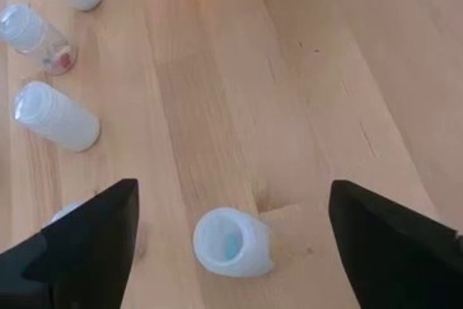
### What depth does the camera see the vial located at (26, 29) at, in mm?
It's roughly 308 millimeters from the lens.

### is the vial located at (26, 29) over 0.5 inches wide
yep

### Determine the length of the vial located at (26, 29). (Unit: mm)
About 68 millimeters.

